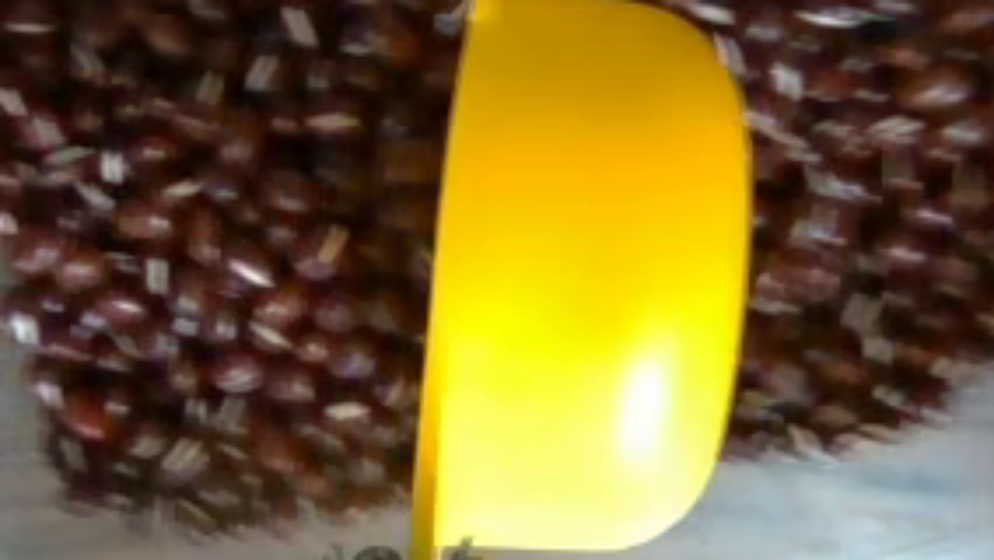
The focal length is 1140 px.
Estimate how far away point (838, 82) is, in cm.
14.8
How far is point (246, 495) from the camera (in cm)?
15.4
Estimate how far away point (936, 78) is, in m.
0.15
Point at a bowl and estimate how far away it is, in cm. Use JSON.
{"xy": [957, 540], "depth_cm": 20.8}
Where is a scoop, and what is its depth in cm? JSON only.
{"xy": [593, 246], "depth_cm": 10.3}
